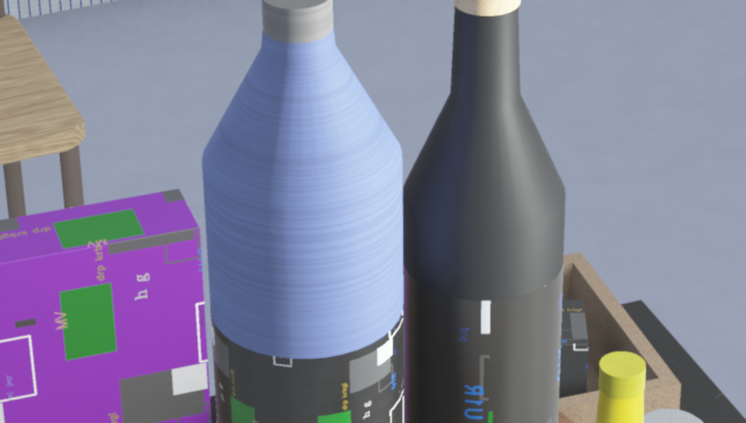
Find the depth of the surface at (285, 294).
1.00 metres
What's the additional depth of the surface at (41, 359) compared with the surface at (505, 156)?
0.67 metres
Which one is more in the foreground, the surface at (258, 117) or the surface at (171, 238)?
the surface at (258, 117)
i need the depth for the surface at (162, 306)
1.72 metres
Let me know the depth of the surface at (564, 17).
4.50 metres
